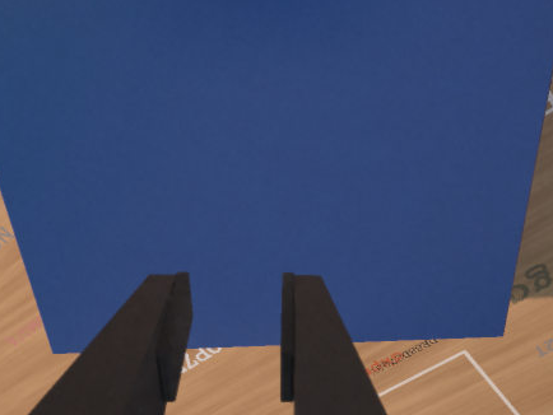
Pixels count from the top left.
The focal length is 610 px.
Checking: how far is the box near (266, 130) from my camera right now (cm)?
17.9 cm.
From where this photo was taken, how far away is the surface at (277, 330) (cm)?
22.0 cm.
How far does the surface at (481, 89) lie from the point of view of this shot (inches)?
6.7 in.
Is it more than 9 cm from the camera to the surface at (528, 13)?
Yes.
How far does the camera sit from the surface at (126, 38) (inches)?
6.5 in.
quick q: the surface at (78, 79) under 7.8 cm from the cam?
No.
